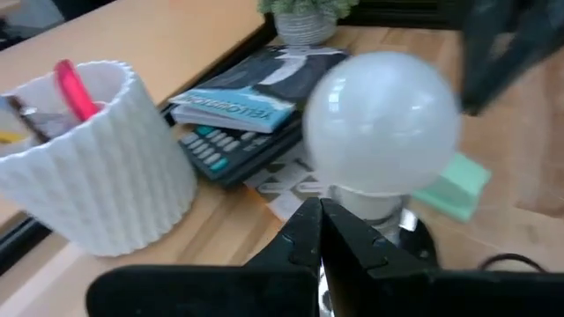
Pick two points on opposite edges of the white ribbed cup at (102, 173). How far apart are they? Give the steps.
True size ≈ 11.2 cm
Edge pixels: (54, 230), (156, 110)
Size in pixels = √((156 − 54)² + (230 − 110)²) = 157 px
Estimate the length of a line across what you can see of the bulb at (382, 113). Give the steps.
True size ≈ 5.6 cm
Edge pixels: (382, 52), (382, 195)
Size in pixels = 195 − 52 = 143 px
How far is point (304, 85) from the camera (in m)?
0.33
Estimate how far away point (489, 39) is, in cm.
10.9
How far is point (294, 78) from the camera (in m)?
0.35
